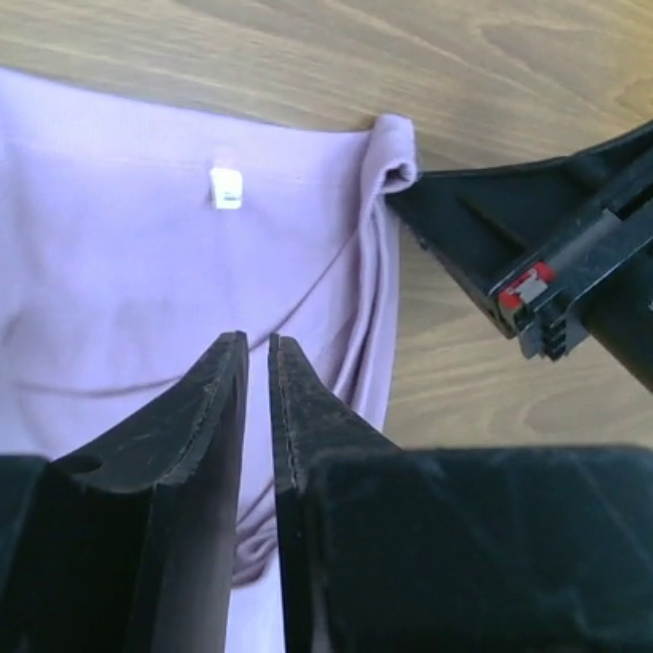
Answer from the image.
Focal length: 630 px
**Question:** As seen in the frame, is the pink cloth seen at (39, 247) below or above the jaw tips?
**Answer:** above

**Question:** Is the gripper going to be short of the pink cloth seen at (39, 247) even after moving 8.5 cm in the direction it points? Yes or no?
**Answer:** no

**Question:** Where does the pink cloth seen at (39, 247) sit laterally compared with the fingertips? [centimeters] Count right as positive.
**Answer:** -7.4

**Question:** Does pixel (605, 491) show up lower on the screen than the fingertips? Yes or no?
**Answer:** yes

